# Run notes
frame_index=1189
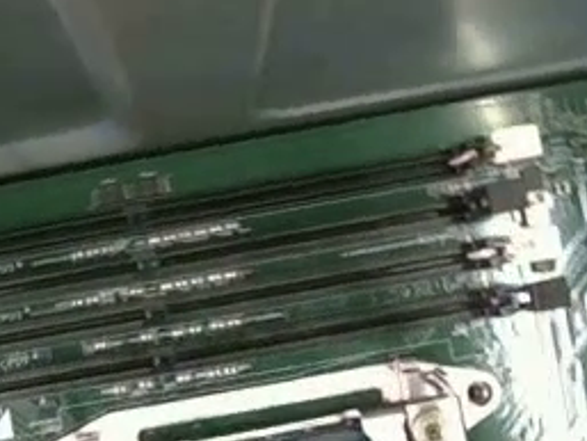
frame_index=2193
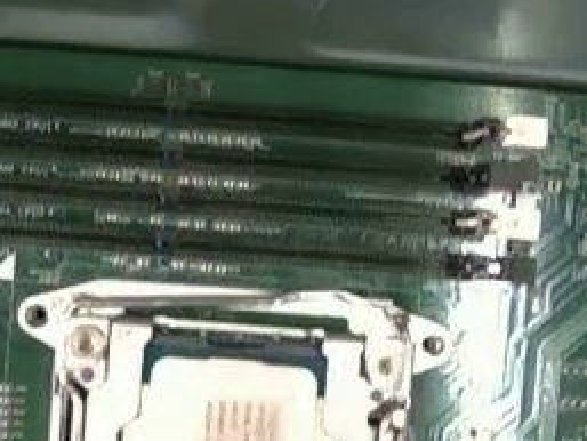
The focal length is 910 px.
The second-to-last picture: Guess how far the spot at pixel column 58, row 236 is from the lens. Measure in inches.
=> ~7.5 inches.
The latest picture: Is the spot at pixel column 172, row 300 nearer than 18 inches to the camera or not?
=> Yes.
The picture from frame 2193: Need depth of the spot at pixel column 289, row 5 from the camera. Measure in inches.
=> ~7.2 inches.
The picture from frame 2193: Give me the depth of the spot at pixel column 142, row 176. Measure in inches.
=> ~8.3 inches.
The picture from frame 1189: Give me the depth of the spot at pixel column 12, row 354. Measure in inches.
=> ~7.4 inches.
